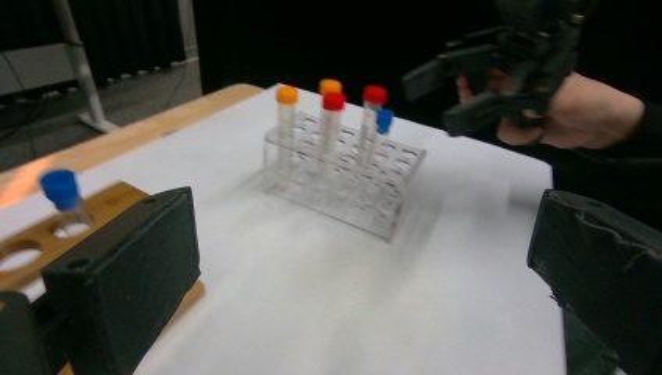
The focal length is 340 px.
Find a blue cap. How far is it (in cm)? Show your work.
Pixel: (58, 183)
Edges: (55, 171), (64, 207)
Size in pixels = sqrt((64 - 55)**2 + (207 - 171)**2) = 37 px
True size ~ 2.0 cm
Distance = focal length * true size / size in pixels = 340 * 2.0 / 37 = 18.4 cm
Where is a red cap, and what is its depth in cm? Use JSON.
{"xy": [375, 94], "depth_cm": 33.2}
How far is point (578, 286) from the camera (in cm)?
7.4
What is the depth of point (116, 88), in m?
2.051
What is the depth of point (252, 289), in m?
0.281
